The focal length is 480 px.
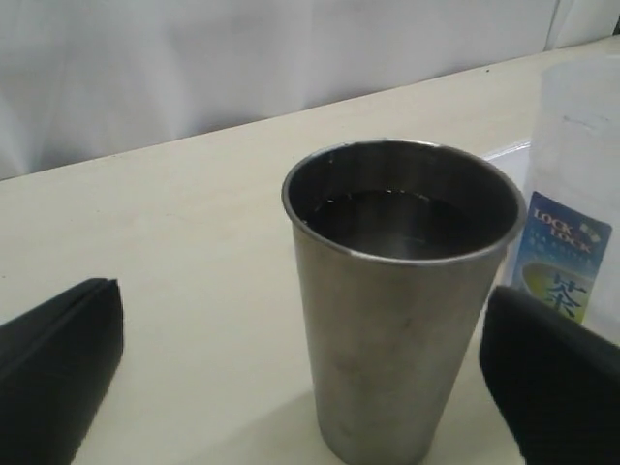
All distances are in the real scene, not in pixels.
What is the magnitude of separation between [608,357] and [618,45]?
95.3cm

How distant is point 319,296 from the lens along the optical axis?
0.174 metres

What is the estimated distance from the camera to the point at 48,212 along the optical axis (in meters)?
0.438

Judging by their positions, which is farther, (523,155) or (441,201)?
(523,155)

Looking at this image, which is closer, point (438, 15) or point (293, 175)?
point (293, 175)

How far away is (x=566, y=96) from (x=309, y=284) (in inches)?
5.30

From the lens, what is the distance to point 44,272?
367 millimetres

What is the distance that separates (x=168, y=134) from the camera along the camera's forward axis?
560 mm

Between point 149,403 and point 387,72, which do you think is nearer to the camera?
point 149,403

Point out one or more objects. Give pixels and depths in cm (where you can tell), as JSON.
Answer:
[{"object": "clear container", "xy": [581, 165]}, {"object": "cup", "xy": [402, 291], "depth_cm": 15.2}]

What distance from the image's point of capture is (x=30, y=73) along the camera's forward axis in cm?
46.2

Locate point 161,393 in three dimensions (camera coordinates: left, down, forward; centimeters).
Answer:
(8.4, 10.5, 27.5)

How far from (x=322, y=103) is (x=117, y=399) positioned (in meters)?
0.465

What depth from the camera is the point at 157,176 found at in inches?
19.17

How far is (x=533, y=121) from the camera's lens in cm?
57.1

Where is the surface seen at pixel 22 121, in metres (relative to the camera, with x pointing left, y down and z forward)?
(0.284, -0.089, 0.479)

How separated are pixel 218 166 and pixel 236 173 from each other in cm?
2.8

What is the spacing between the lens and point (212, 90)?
559 millimetres
